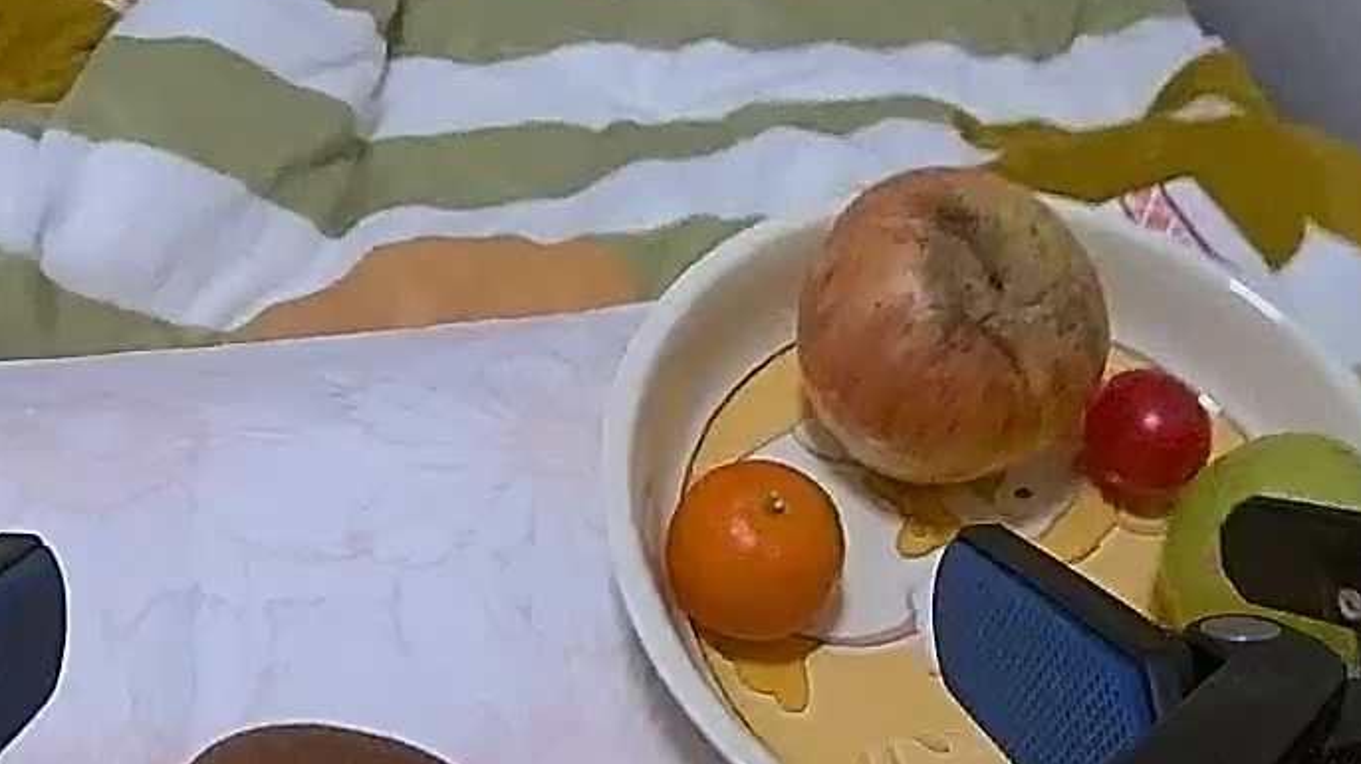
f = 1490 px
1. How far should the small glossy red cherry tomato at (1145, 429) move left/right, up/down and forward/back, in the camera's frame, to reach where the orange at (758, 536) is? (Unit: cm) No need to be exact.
10 cm left, 1 cm down and 4 cm back.
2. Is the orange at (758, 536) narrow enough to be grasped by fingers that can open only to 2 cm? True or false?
False.
